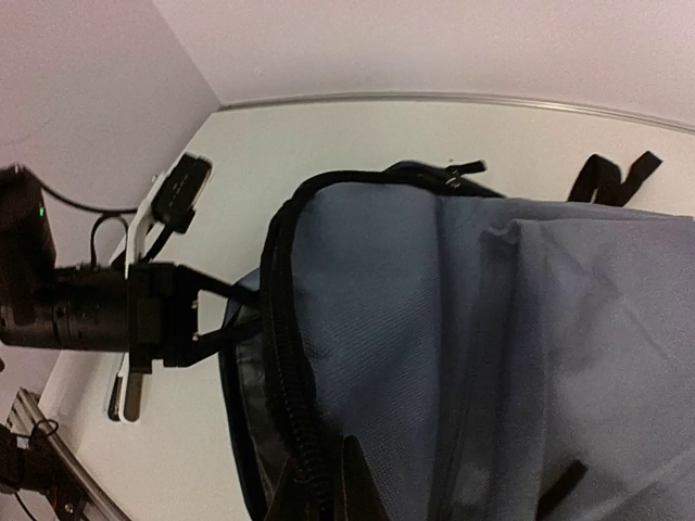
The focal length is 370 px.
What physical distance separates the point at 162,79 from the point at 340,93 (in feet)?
1.241

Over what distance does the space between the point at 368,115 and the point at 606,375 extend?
500mm

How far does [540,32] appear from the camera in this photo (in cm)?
39.1

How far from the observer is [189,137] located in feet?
2.491

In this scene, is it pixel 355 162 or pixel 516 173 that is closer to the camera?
pixel 516 173

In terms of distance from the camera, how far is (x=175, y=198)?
23.3 cm

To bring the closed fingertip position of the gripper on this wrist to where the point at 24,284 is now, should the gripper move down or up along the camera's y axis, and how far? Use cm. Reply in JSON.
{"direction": "up", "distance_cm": 3.7}

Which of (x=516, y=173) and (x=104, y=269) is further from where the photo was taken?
(x=516, y=173)

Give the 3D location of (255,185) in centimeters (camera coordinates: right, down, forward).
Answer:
(-13.0, -11.9, 56.5)

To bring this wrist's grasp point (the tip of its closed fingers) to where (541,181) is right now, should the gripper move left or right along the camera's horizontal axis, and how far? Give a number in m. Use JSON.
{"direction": "right", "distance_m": 0.238}

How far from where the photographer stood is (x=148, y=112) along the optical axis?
649 millimetres

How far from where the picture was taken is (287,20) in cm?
53.8

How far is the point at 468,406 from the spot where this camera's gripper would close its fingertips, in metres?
0.126

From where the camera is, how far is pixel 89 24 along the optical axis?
1.569 ft

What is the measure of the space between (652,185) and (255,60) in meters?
0.692

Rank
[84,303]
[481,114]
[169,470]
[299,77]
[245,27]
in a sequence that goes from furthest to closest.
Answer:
1. [299,77]
2. [245,27]
3. [481,114]
4. [169,470]
5. [84,303]

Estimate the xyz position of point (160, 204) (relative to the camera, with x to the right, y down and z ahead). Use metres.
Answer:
(-0.120, -0.038, 0.229)

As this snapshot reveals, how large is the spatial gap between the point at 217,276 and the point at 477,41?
1.631 feet

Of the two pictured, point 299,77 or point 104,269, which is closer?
point 104,269

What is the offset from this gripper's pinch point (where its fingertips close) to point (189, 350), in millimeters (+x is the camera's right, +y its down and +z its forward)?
(-100, 7, 132)

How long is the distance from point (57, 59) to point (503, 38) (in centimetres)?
71.6

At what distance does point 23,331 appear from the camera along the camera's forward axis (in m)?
0.179

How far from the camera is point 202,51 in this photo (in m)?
0.665

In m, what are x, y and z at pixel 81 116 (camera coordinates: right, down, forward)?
(-0.462, -0.260, 0.527)

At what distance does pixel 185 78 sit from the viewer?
2.317ft

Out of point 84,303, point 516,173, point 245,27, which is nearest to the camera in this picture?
point 84,303

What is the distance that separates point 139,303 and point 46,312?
0.070 meters
